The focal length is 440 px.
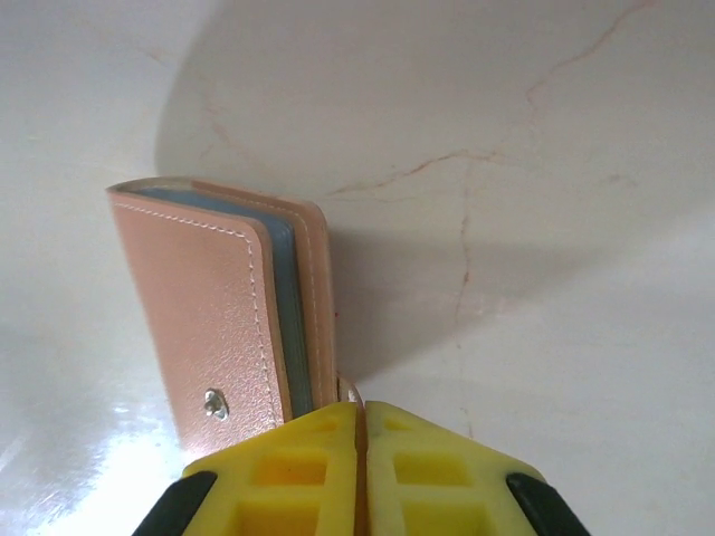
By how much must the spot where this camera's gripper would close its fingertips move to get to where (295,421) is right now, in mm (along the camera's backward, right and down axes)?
(13, -12, -5)

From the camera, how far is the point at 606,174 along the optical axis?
0.107m

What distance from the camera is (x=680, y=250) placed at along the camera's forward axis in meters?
0.111

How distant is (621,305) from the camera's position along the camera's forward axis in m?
0.119

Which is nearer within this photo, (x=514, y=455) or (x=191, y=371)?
(x=191, y=371)

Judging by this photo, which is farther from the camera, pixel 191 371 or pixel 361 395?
pixel 361 395

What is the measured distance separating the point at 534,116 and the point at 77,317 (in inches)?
6.56

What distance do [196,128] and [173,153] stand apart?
11mm

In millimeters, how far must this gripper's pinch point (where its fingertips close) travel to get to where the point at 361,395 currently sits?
56

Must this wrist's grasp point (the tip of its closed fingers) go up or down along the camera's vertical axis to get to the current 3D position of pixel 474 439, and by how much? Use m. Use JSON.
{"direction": "down", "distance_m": 0.024}

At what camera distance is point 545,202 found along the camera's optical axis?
4.44 inches

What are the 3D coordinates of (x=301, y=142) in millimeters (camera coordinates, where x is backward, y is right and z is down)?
(-119, -15, -34)

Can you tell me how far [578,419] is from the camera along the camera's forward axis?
13.6cm

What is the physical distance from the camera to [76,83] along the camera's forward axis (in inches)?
4.95

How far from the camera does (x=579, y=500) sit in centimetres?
14.8

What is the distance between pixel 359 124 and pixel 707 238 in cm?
9.2

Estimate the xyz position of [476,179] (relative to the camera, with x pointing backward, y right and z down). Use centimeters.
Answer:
(-11.4, 3.1, -2.3)

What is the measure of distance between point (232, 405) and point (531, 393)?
89 millimetres

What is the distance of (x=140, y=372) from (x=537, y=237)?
14.8 cm

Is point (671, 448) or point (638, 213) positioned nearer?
point (638, 213)

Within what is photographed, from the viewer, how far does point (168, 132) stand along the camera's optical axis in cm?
12.6

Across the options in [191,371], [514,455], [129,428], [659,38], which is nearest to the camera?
[659,38]

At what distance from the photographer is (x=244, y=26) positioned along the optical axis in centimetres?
11.1

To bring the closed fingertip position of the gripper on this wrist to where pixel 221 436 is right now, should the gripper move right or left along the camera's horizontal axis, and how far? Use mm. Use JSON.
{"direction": "left", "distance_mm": 39}

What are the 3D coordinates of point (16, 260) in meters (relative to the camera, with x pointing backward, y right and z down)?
(-0.157, -0.123, -0.003)

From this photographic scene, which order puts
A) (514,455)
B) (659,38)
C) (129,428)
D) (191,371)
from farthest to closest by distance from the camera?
(129,428), (514,455), (191,371), (659,38)

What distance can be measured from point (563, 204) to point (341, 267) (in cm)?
6.3
